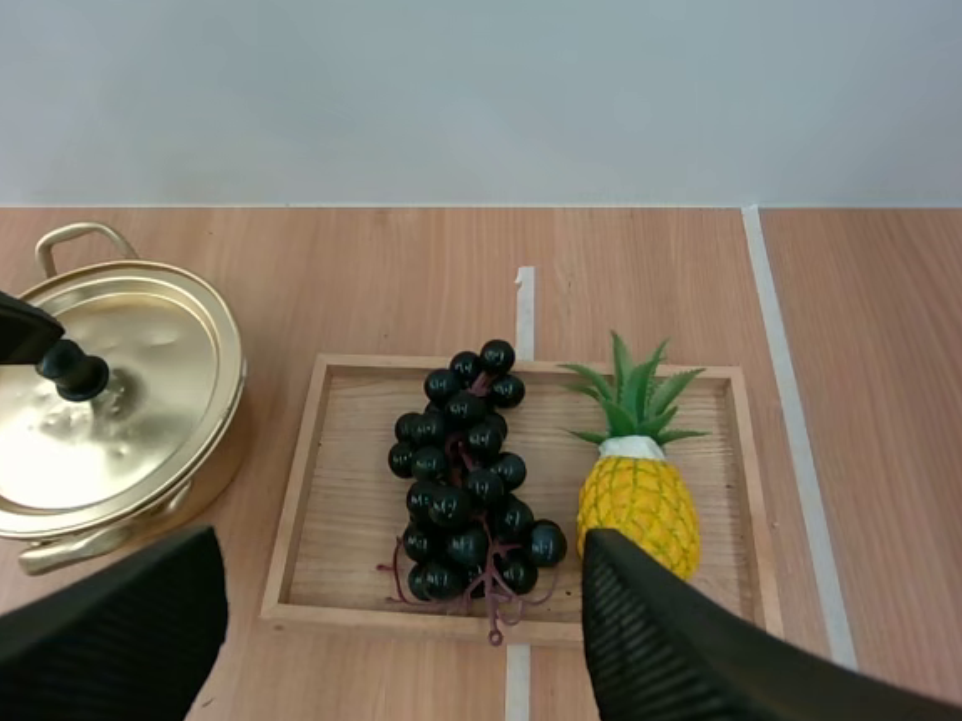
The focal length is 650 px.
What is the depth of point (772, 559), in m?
0.332
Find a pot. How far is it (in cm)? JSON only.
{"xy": [91, 475], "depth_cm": 32.3}
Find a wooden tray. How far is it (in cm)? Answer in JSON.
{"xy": [343, 512], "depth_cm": 37.4}
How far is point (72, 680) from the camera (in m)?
0.075
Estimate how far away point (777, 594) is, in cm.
32.2
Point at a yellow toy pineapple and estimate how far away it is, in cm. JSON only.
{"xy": [633, 492], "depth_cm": 31.2}
